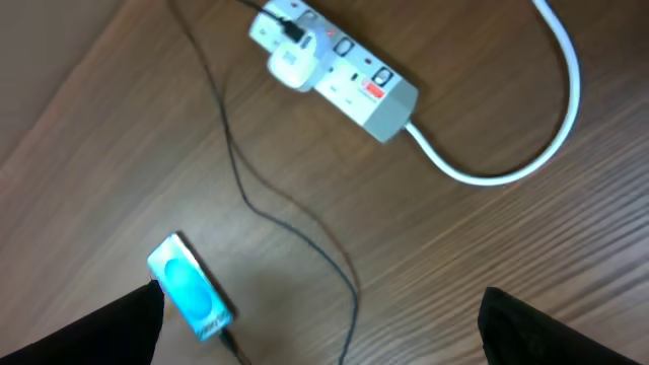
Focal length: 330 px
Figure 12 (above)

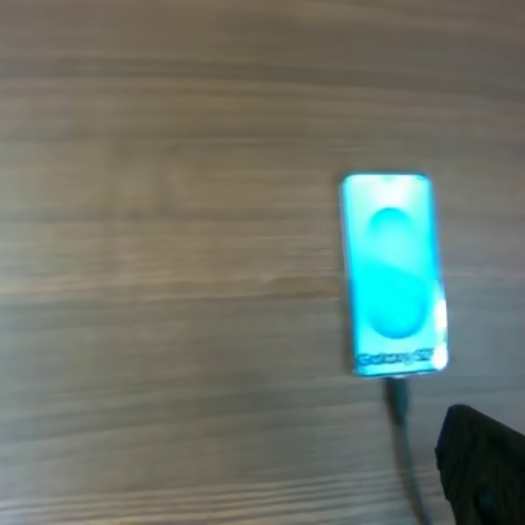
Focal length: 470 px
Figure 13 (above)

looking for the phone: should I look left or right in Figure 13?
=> right
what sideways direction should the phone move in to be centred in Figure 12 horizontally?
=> right
